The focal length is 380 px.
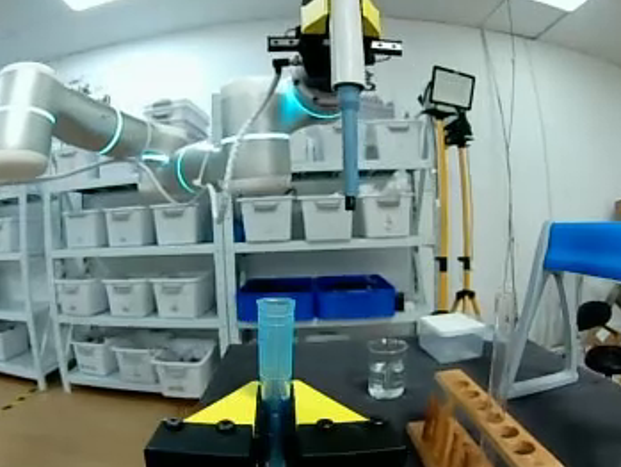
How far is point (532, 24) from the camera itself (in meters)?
2.350

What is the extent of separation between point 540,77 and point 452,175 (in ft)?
4.464

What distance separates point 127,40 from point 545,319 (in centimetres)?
406.2

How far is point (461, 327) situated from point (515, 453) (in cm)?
47.4

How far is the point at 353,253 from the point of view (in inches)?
100.44

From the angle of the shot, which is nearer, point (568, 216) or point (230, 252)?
point (230, 252)

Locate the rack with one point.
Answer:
(484, 457)

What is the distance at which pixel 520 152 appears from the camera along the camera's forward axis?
2581mm

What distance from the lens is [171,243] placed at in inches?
79.80

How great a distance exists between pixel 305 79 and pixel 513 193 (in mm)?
2656

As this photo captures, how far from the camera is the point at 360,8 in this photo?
0.256 meters

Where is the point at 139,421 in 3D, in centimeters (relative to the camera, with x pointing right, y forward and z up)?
(-91.2, 170.1, -102.0)

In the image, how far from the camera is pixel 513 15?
7.500ft

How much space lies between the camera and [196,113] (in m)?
2.135

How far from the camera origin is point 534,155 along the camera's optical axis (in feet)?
8.491

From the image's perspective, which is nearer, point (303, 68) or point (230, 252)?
point (303, 68)

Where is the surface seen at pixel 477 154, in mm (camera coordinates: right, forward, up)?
(1247, 2555, 590)

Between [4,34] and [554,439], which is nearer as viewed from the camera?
[554,439]
